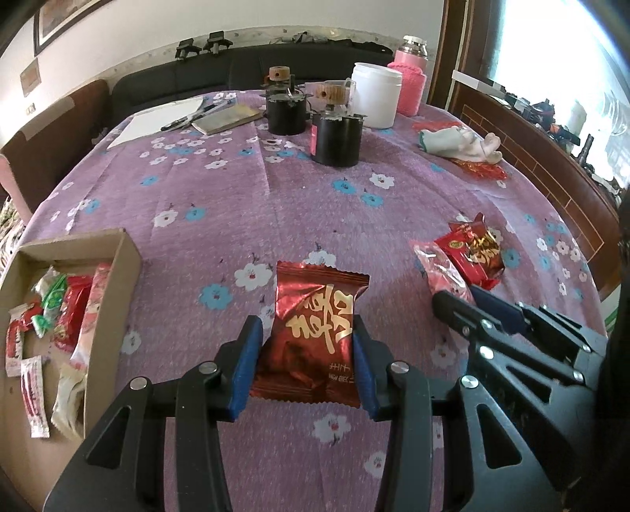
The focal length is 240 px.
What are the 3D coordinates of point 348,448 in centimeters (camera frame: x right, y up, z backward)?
(2.5, -10.4, -10.1)

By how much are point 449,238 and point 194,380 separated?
0.671 ft

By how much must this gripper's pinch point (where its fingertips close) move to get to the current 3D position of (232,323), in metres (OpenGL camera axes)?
(-0.045, -0.007, -0.016)

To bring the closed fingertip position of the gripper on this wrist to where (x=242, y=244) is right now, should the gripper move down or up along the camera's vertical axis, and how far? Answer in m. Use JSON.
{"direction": "up", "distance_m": 0.046}

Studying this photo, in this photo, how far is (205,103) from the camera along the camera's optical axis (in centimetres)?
41.8

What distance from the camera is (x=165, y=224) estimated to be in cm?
19.7

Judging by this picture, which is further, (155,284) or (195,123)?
(195,123)

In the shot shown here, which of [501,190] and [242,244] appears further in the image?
[501,190]

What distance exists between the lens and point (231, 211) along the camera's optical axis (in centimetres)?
20.7

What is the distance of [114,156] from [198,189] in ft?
0.832

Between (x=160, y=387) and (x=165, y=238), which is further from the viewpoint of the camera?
(x=165, y=238)

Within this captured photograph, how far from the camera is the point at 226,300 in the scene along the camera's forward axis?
156mm

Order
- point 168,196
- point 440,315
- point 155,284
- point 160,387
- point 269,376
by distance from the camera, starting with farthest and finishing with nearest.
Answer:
1. point 168,196
2. point 155,284
3. point 440,315
4. point 269,376
5. point 160,387

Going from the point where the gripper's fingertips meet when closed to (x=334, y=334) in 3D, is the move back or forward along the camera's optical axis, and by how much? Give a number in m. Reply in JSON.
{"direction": "back", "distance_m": 0.026}

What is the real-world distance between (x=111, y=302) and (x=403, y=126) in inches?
18.12

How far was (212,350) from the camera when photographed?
0.439 feet

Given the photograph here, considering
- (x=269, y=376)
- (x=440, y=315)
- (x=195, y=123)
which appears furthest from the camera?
(x=195, y=123)

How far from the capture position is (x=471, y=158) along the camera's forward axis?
0.869 ft

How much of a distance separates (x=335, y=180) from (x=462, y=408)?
0.735ft

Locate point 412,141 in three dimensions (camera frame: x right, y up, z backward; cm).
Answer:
(16.4, 17.5, -30.8)

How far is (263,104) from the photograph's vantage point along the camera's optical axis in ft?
1.260

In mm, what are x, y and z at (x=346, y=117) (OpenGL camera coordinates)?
(45, 145, -218)

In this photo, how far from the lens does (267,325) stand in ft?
0.482

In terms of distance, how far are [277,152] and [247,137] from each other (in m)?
0.074

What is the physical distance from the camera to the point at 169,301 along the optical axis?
152 millimetres

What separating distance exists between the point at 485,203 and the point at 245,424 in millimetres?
308

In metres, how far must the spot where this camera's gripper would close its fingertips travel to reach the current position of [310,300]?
0.023
